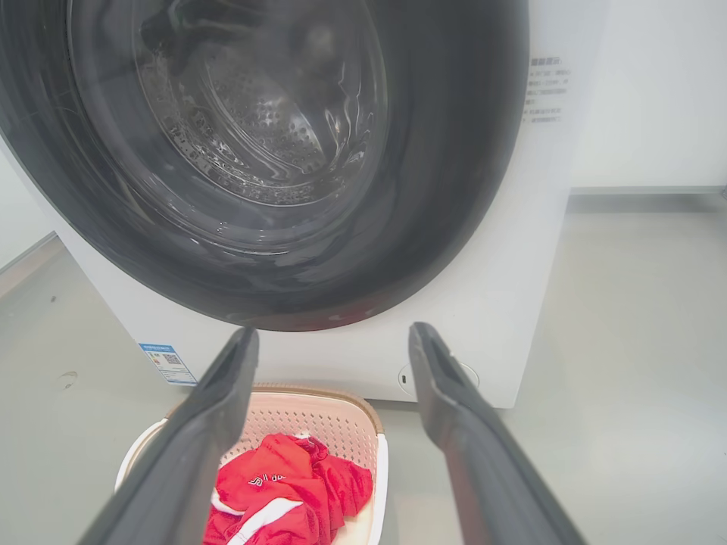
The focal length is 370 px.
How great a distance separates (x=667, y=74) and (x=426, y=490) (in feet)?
2.830

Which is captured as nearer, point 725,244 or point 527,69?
point 527,69

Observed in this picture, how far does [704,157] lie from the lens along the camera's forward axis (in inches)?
32.94

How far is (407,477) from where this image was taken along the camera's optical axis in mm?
467

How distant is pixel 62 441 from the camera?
1.699ft

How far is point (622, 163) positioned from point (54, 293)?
1.306 metres

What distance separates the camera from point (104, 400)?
57.4 centimetres

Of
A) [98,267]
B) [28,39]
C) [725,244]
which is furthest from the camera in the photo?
[725,244]

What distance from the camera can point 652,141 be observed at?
2.731 ft

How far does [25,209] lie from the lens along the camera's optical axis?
2.710 feet

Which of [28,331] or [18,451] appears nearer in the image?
[18,451]

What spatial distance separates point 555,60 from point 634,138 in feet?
2.378

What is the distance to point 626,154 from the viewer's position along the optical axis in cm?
85.5

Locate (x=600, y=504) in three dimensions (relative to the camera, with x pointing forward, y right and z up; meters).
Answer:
(0.415, 0.265, -0.260)

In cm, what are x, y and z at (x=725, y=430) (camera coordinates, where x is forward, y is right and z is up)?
(43.0, 41.1, -17.9)

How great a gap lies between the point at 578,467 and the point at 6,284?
3.904ft

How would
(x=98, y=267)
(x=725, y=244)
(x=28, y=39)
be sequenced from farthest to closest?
(x=725, y=244), (x=98, y=267), (x=28, y=39)

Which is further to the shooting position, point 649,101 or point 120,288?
point 649,101

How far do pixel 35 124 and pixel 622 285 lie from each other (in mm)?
811

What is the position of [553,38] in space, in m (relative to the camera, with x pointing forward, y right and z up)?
(0.260, 0.122, 0.151)

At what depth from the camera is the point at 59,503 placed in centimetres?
44.6

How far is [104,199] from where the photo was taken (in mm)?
343

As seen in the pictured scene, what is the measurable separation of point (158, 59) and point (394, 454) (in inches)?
20.43
